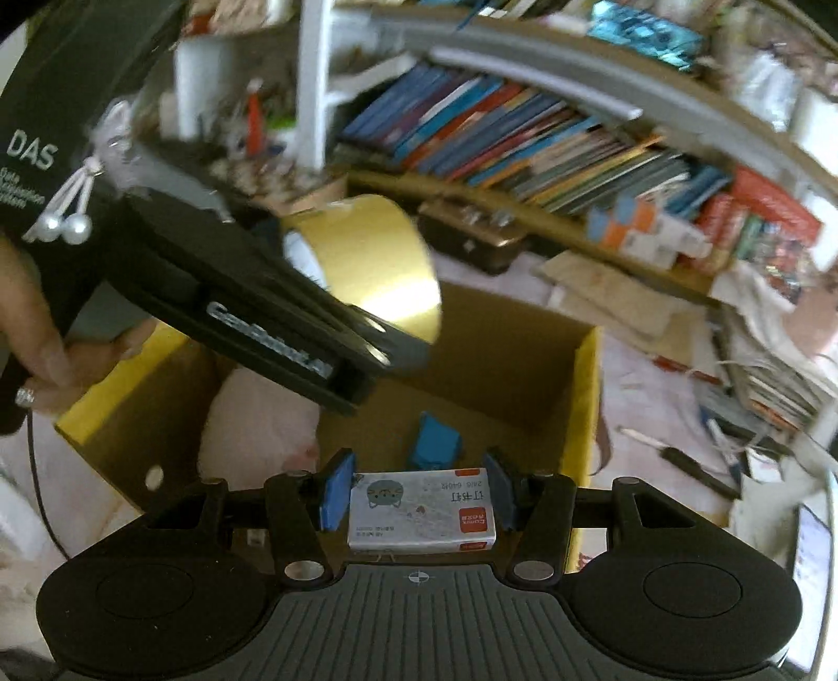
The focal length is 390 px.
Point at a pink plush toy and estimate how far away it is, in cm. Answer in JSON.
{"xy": [257, 425], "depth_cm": 19.5}
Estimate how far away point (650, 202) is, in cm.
49.3
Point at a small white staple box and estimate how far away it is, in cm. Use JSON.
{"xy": [421, 515], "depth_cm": 11.2}
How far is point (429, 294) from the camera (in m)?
0.156
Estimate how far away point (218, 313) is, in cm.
8.1
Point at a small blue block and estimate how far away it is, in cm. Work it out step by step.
Position in the image: (434, 446)
Endpoints: (415, 439), (460, 452)
Size in the image = √((460 - 415)² + (452 - 439)²) = 47 px
Real size ≈ 3.3 cm
Distance from the camera = focal length · real size / size in the image = 390 · 3.3 / 47 = 27.4 cm
